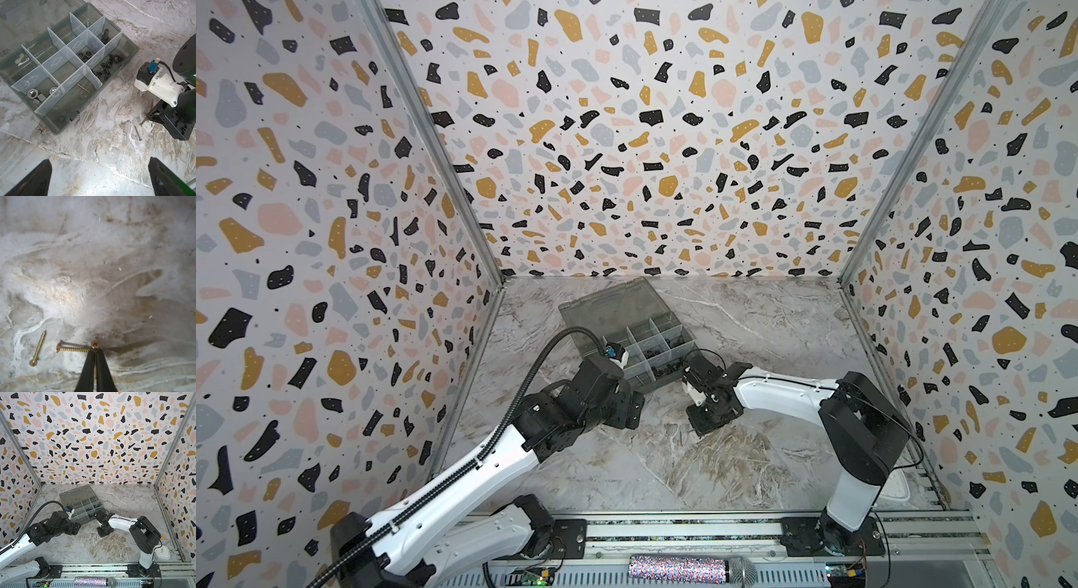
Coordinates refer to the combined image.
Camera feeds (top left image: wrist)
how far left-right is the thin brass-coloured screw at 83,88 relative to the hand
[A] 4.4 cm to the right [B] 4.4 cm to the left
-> [B]
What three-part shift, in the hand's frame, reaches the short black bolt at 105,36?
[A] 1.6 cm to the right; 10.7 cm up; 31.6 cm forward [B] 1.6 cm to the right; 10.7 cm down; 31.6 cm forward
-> [A]
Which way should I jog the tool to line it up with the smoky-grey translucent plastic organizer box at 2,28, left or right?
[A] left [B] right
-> [A]
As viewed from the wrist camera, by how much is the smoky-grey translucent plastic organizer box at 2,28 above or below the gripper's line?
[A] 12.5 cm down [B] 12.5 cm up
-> [B]
